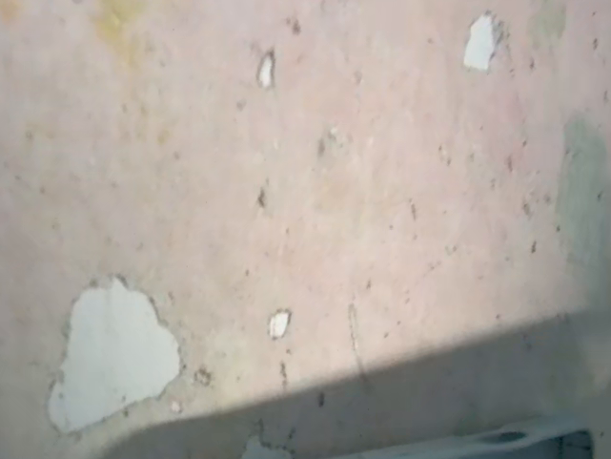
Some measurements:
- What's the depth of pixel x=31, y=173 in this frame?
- 7.8 cm
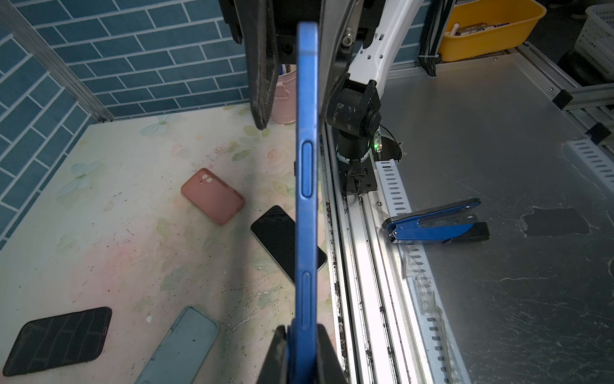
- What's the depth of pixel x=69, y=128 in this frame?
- 62.1 cm
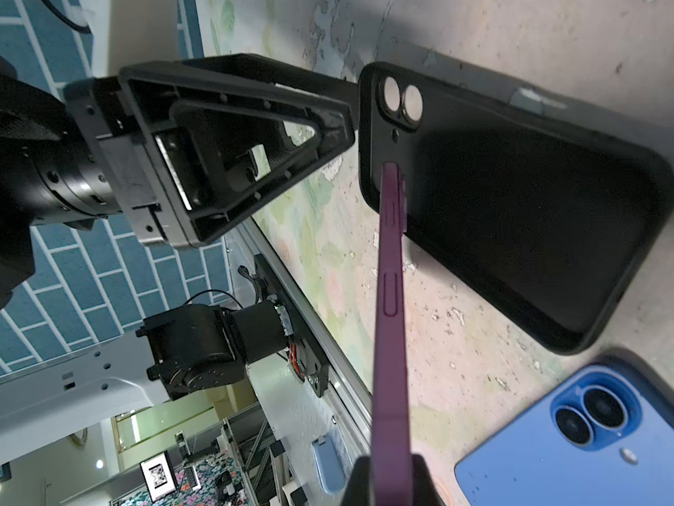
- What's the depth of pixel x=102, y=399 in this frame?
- 34.0 cm
